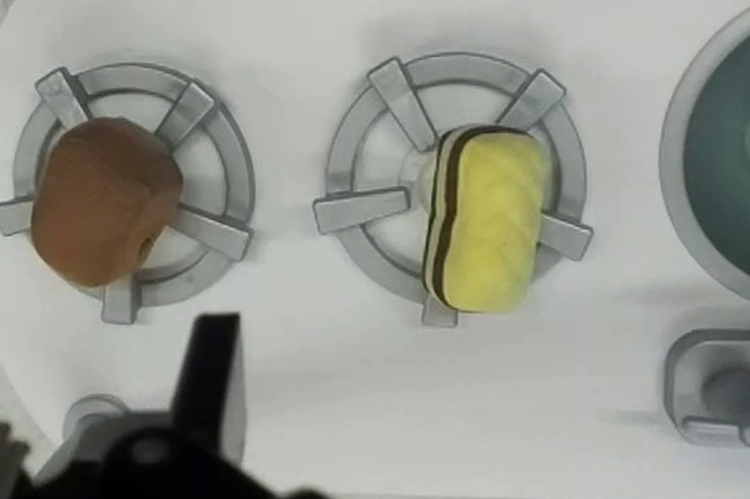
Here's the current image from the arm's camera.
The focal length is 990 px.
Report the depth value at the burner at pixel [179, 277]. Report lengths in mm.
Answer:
542 millimeters.
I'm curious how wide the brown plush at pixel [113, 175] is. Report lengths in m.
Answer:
0.063 meters.
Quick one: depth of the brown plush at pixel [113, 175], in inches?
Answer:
17.8 inches.
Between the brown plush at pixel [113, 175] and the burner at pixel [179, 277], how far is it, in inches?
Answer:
4.0 inches.
